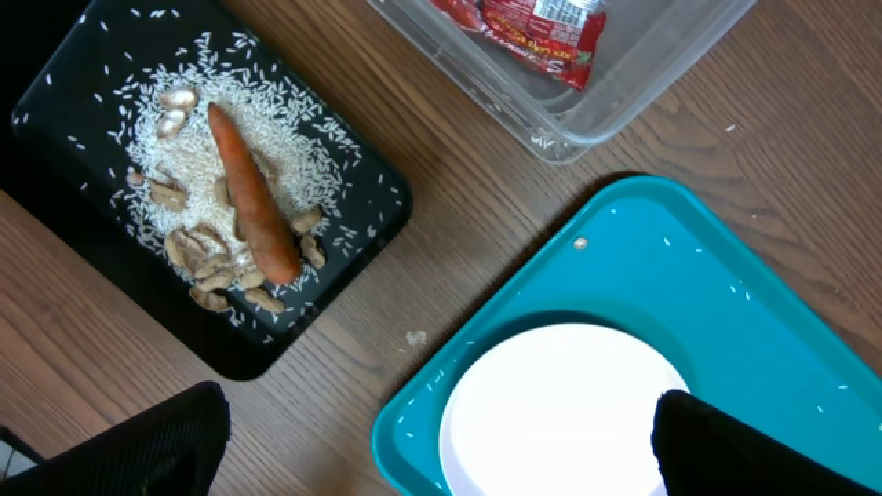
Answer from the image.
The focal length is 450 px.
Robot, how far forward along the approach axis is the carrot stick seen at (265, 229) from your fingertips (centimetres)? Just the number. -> 20
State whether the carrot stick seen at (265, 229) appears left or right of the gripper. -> left
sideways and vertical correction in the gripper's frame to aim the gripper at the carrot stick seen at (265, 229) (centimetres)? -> 12 to the left / 5 down
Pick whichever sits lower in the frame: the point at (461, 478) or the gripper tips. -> the point at (461, 478)
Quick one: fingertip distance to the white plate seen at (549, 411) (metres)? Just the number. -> 0.27
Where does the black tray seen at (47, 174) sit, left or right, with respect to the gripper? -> left
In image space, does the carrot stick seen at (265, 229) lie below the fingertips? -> no
